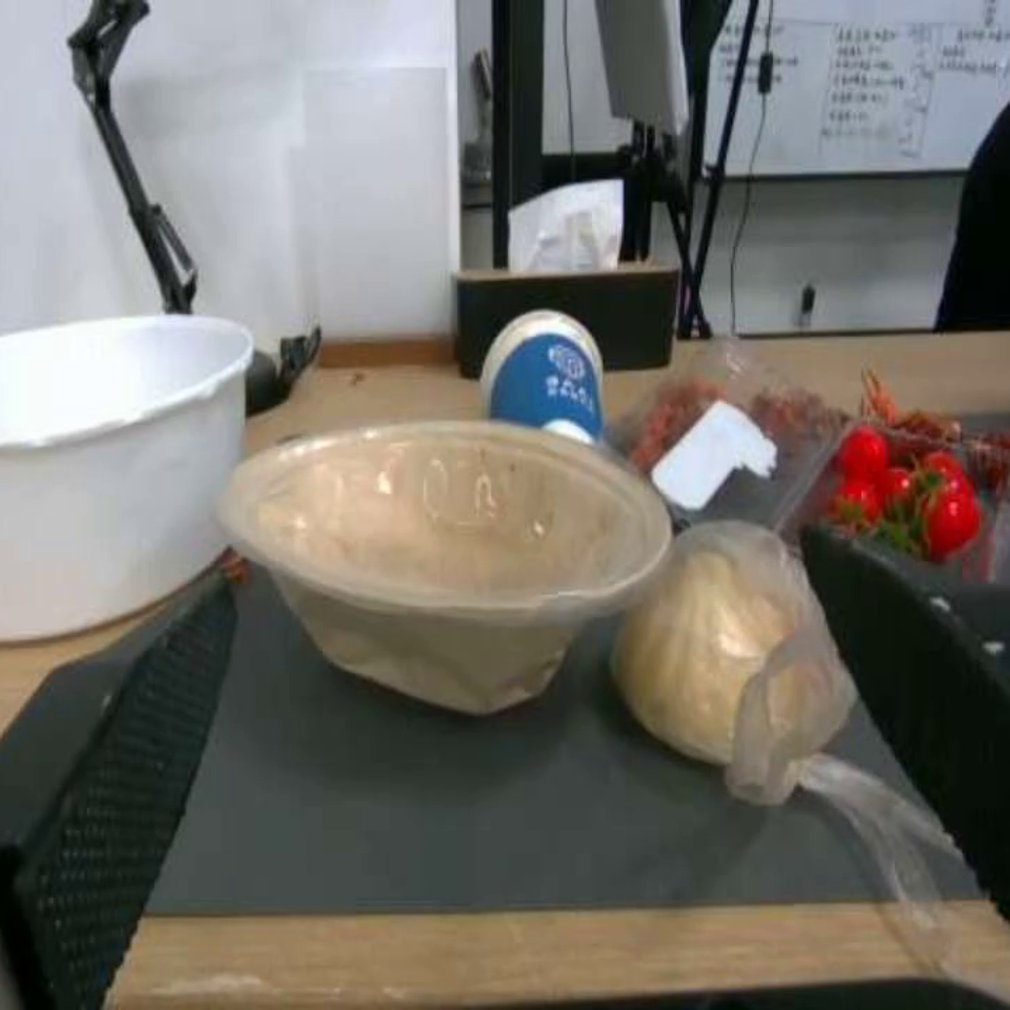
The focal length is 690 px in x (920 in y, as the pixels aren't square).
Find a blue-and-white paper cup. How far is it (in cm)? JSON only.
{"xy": [543, 366], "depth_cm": 43.1}
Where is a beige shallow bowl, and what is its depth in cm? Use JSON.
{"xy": [445, 551], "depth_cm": 34.8}
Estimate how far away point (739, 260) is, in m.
2.718
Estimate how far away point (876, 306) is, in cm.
278.4
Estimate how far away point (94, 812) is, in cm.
7.9
